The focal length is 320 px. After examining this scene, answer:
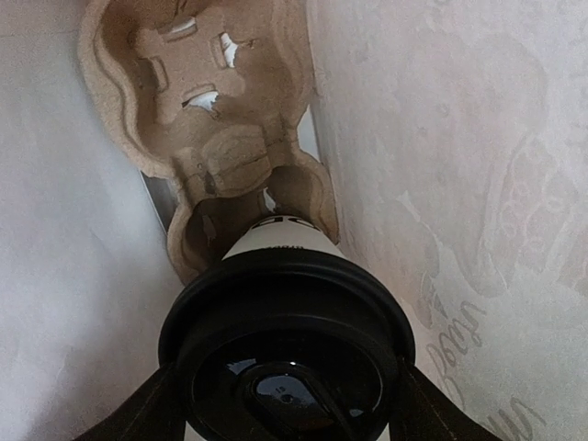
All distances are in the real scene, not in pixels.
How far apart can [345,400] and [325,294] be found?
0.031m

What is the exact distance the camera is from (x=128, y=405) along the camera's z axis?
0.214ft

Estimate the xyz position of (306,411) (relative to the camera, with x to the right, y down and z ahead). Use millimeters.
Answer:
(6, 53, 77)

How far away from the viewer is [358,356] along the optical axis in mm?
75

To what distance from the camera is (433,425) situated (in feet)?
0.204

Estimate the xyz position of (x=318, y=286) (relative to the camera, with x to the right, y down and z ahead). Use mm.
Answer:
(9, 18, 83)

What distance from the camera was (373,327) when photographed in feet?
0.254

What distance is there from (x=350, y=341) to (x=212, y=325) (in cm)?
3.5

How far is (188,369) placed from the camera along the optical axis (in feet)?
0.246

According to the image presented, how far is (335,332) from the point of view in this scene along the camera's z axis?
0.236 feet

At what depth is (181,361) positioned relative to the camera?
2.95 inches

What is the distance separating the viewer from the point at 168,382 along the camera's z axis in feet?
0.269

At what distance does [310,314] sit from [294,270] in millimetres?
16

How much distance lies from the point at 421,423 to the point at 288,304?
51 millimetres

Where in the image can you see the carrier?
(207,129)

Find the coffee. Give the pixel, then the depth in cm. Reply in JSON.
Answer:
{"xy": [285, 339], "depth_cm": 7.4}
